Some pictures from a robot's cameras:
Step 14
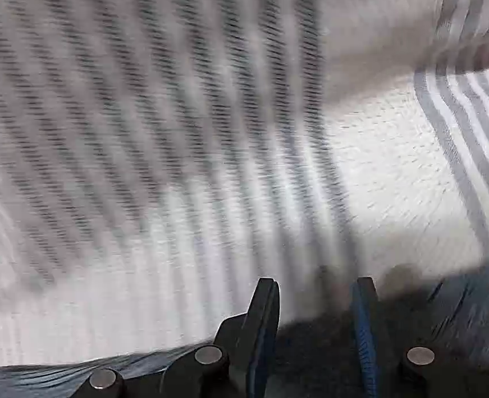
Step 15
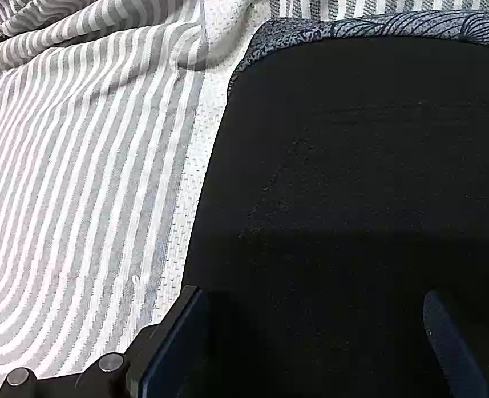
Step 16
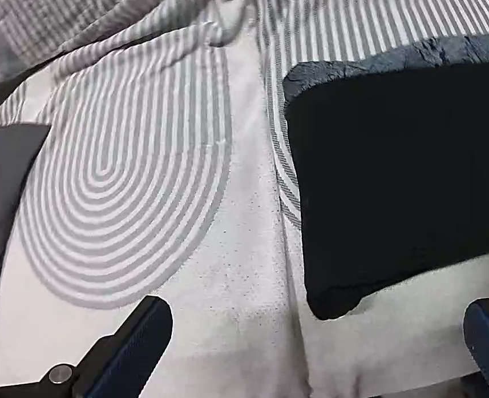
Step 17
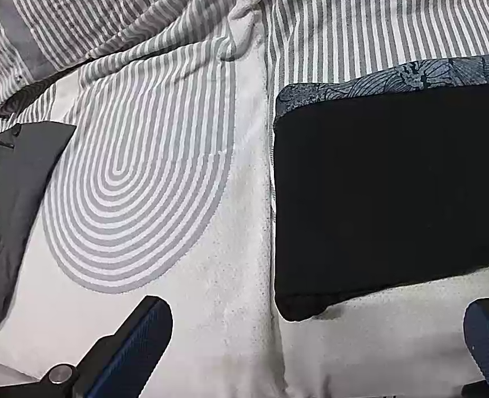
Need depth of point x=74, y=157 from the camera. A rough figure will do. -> 48 centimeters, roughly.
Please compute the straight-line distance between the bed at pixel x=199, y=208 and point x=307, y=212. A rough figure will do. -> 14 centimeters
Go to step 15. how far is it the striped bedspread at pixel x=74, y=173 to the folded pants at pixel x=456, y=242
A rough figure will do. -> Straight line: 22 centimeters.
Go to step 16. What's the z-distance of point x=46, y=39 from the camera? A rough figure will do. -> I'd estimate 48 centimeters.
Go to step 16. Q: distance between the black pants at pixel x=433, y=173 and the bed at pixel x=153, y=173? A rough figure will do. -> That's roughly 27 centimeters.
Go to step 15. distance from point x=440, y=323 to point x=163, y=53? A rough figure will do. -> It's about 24 centimeters.
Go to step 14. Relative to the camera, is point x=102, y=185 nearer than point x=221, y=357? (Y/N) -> N.
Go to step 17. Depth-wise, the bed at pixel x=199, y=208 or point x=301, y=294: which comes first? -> Point x=301, y=294 is closest.
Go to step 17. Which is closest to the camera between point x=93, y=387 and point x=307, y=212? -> That's point x=93, y=387.
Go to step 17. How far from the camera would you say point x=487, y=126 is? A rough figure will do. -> Close to 24 centimeters.
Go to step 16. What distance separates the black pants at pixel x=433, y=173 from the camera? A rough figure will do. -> 24 centimeters.
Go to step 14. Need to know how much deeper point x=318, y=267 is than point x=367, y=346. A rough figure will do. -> Close to 5 centimeters.
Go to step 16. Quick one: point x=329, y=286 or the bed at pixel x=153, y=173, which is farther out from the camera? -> That's the bed at pixel x=153, y=173.
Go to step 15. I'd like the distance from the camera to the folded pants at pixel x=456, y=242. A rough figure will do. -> 10 centimeters.
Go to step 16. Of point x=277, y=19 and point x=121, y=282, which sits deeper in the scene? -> Point x=277, y=19 is more distant.
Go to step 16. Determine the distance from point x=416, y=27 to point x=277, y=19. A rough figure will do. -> About 18 centimeters, straight-line.
